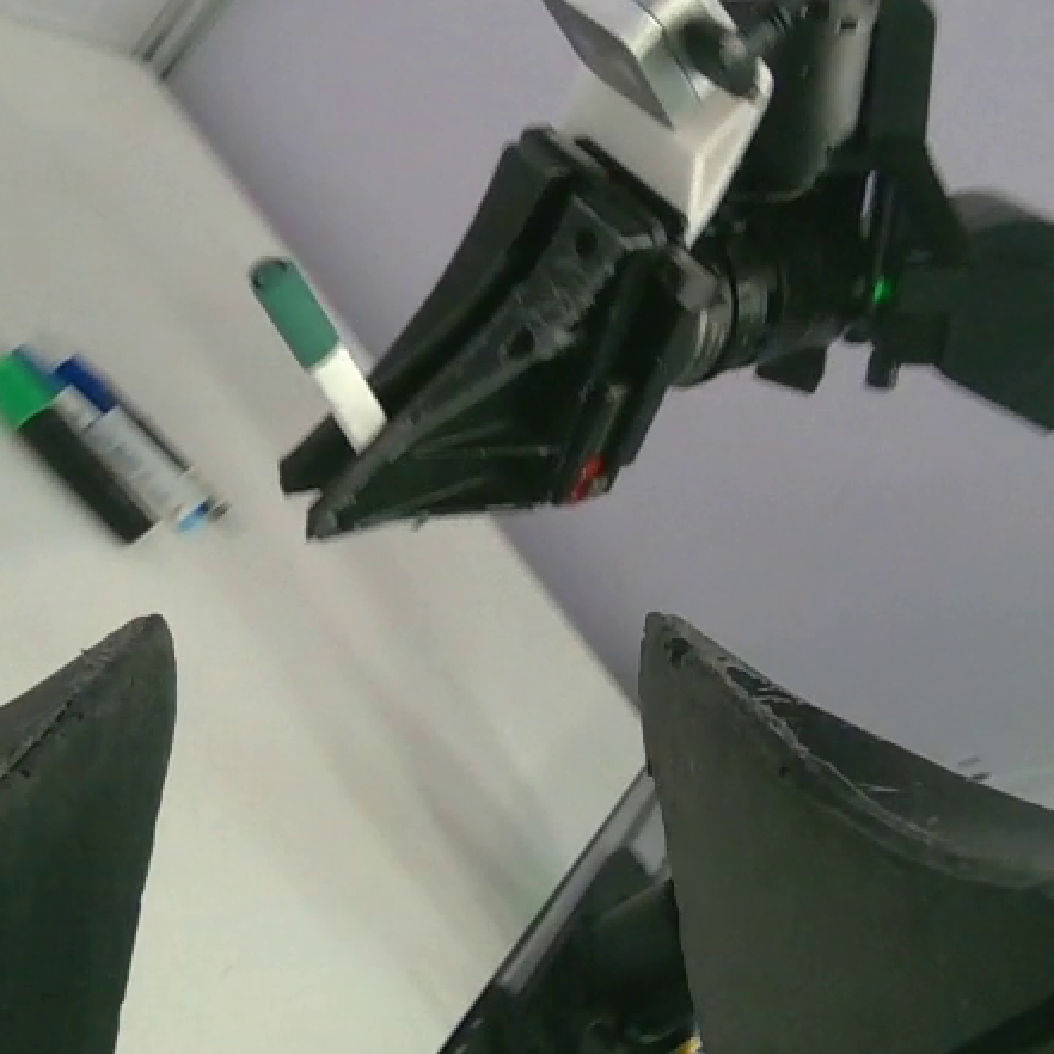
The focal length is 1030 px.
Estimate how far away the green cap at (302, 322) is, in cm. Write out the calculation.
Real size ≈ 2.9 cm
Opposite edges: (262, 259), (325, 358)
Size in pixels = √((325 − 262)² + (358 − 259)²) = 117 px
Distance from the camera = focal length × real size ÷ size in pixels = 1030 × 2.9 ÷ 117 = 25.5 cm
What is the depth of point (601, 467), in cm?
32.7
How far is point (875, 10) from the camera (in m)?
0.304
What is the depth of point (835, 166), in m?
0.323
